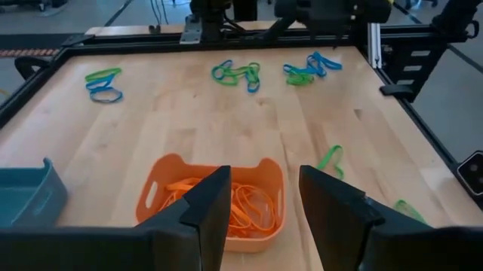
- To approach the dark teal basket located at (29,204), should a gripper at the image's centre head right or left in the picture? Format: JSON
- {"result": "left"}
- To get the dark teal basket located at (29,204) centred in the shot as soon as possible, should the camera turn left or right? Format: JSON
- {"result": "left"}
